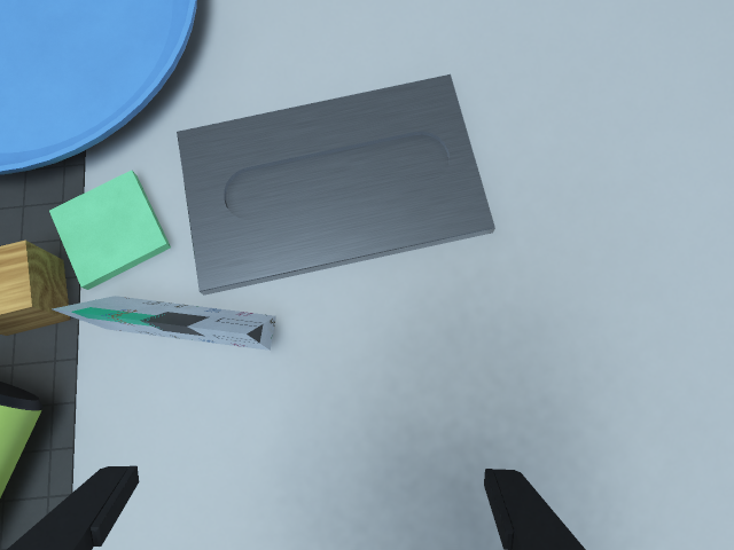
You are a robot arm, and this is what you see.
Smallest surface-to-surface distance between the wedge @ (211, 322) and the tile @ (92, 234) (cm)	1.2 cm
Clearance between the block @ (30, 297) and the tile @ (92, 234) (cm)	0.7 cm
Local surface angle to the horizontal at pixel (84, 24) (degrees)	0°
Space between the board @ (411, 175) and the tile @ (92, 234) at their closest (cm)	1.7 cm
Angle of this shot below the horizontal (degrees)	75°
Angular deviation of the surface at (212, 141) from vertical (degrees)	90°
